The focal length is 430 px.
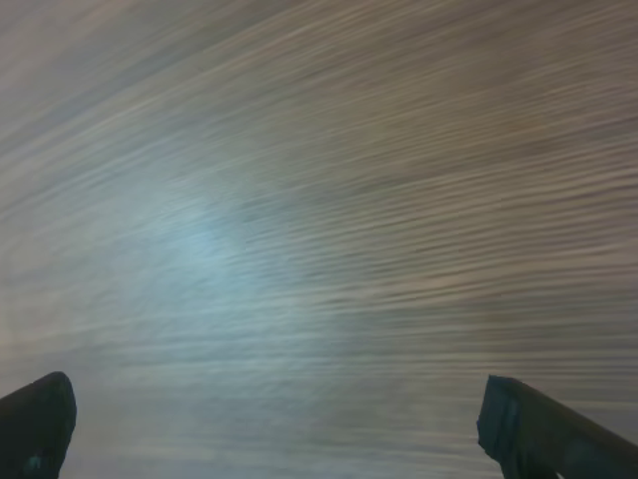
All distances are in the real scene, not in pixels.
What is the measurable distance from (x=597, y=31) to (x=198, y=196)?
0.187 metres

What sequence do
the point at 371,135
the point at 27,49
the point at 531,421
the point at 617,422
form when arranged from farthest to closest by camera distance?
1. the point at 27,49
2. the point at 371,135
3. the point at 617,422
4. the point at 531,421

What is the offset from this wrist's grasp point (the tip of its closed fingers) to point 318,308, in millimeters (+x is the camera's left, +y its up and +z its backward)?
(-7, 3, -104)

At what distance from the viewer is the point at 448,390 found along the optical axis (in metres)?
0.175

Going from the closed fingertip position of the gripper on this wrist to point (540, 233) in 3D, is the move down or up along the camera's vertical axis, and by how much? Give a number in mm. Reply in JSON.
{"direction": "up", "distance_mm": 37}

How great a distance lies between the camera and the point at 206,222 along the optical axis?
227mm

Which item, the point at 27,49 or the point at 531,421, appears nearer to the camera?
the point at 531,421

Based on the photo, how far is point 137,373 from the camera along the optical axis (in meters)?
0.241

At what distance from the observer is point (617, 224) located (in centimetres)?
15.7

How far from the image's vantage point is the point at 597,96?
0.530 ft

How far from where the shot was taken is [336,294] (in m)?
0.196

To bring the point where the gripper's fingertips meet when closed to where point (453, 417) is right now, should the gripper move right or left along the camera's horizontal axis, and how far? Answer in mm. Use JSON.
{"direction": "right", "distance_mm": 61}

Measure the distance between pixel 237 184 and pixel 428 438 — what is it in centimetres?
14.6

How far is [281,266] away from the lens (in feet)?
0.681

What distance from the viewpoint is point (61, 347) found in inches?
10.54

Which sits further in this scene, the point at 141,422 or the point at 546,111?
the point at 141,422

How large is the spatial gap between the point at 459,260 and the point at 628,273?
54mm

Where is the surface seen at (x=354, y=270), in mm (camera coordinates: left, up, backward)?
(-15, -14, -193)

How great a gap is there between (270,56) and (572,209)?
6.00 inches

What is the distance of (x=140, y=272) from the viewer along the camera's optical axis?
9.62 inches

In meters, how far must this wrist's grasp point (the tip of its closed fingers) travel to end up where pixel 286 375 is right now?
0.113

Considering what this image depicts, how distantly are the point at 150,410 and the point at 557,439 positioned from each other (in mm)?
218

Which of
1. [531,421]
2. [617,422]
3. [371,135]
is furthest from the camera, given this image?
[371,135]

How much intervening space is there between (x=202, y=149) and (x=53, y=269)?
0.466 ft

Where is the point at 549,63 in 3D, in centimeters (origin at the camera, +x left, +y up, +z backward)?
(-8.6, 6.6, -16.8)

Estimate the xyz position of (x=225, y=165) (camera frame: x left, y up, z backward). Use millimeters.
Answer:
(50, 39, -224)

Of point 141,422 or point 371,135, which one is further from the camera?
point 141,422
